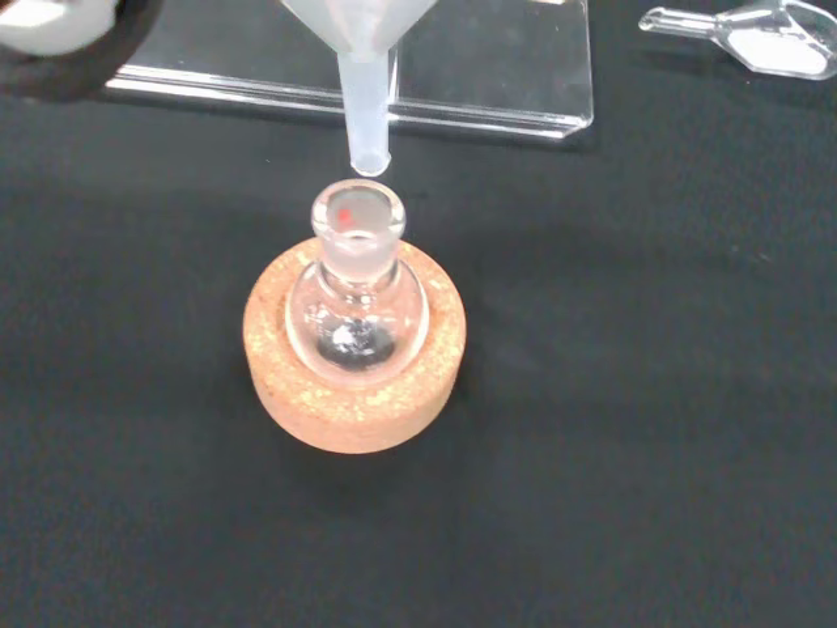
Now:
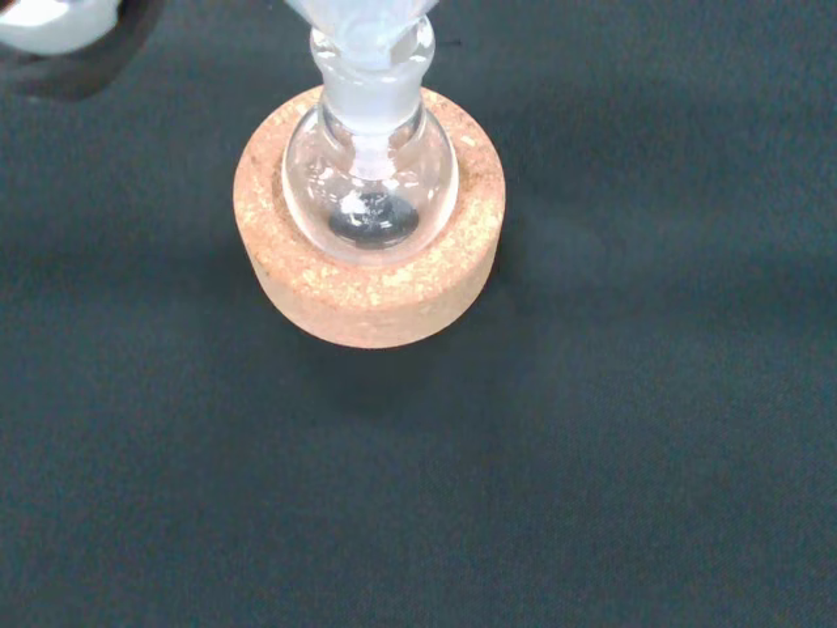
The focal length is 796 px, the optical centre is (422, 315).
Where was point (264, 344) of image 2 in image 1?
[261, 450]
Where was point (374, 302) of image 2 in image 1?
[360, 419]
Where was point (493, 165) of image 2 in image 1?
[456, 305]
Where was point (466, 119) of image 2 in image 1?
[434, 267]
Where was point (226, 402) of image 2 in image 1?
[229, 501]
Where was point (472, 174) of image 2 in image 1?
[439, 312]
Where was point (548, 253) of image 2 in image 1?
[498, 372]
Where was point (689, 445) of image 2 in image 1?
[614, 536]
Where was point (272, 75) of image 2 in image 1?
[268, 219]
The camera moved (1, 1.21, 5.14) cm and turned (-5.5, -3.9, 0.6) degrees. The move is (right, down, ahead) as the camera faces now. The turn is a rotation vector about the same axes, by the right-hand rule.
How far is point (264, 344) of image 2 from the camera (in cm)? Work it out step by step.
Match in image 1: (261, 450)
Lens distortion: small
With the camera's turn undone = (261, 450) rotated by (5.5, 3.9, -0.6) degrees = (319, 373)
Parallax in x = 319 - 264 = 55 px
Pixels from centre = 319 - 422 = -103 px
Depth = (focal length · move right - pixels from centre · move ahead) / parallax = (796 · 1 - (-103) · 5.14) / 55 = (796 - (-529.42)) / 55 = 1325.42 / 55 = 24.1 cm
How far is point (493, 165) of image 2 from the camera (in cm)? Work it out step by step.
Match in image 1: (456, 305)
Lens distortion: small
With the camera's turn undone = (456, 305) rotated by (5.5, 3.9, -0.6) degrees = (510, 227)
Parallax in y = 227 - 165 = 62 px
Pixels from centre = 227 - 315 = -88 px
Depth = (focal length · move down - pixels from centre · move ahead) / parallax = (796 · 1.21 - (-88) · 5.14) / 62 = (963.16 - (-452.32)) / 62 = 1415.48 / 62 = 22.8 cm
